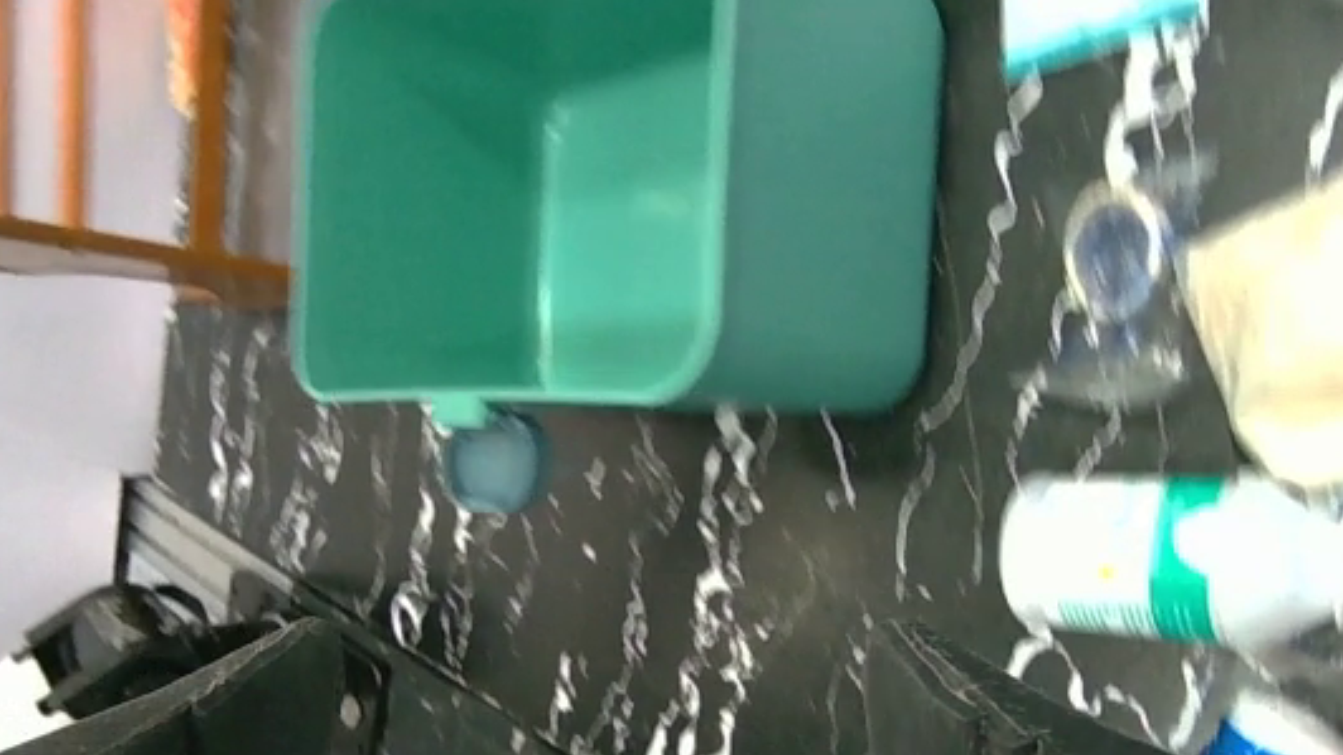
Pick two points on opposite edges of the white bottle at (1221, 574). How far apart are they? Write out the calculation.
True span ≈ 4.2 cm
Edge pixels: (1221, 478), (1221, 640)
Apparent span = 640 - 478 = 162 px
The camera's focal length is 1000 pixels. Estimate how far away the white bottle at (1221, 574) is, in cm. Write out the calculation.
Depth = focal length × true span / apparent span = 1000 × 4.2 / 162 = 25.9 cm
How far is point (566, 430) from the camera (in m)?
0.471
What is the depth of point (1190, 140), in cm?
28.8
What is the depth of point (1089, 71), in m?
0.306
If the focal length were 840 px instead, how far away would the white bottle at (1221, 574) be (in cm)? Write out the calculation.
Depth = focal length × true span / apparent span = 840 × 4.2 / 162 = 21.8 cm
